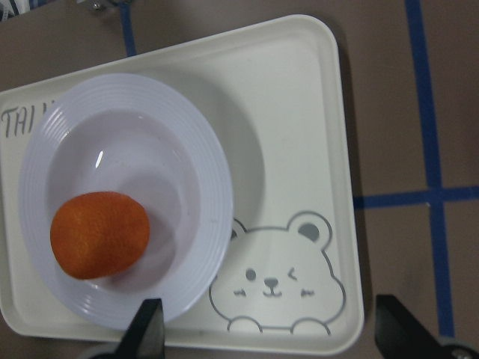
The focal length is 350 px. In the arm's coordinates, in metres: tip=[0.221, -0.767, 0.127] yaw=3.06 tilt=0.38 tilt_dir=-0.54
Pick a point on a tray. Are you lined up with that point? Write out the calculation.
Tray: at (299, 112)
Going straight down, the gripper lands at: (309, 259)
Offset right in the image ≈ -0.005 m
Offset up in the image ≈ 0.117 m
Image right, in the arm's axes = (cos(yaw), sin(yaw)) = (cos(3.06), sin(3.06)) = (-0.997, 0.082)
Image up, in the arm's axes = (-sin(yaw), cos(yaw)) = (-0.082, -0.997)
Move = offset right * image right + offset up * image up = -0.005 * (-0.997, 0.082) + 0.117 * (-0.082, -0.997) = (-0.005, -0.117) m
Goal = tip + move = (0.221, -0.767) + (-0.005, -0.117) = (0.216, -0.884) m
Length of the move = sqrt((-0.005)^2 + (-0.117)^2) = 0.117 m
Lined up (within 0.02 m)? 0.117 >= 0.02, so no
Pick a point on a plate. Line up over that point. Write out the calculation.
Plate: at (206, 172)
Going straight down, the gripper lands at: (309, 259)
Offset right in the image ≈ -0.077 m
Offset up in the image ≈ 0.071 m
Image right, in the arm's axes = (cos(yaw), sin(yaw)) = (cos(3.06), sin(3.06)) = (-0.997, 0.082)
Image up, in the arm's axes = (-sin(yaw), cos(yaw)) = (-0.082, -0.997)
Move = offset right * image right + offset up * image up = -0.077 * (-0.997, 0.082) + 0.071 * (-0.082, -0.997) = (0.071, -0.077) m
Goal = tip + move = (0.221, -0.767) + (0.071, -0.077) = (0.292, -0.844) m
Length of the move = sqrt(0.071^2 + (-0.077)^2) = 0.105 m
Already lined up (within 0.02 m)? 0.105 >= 0.02, so no
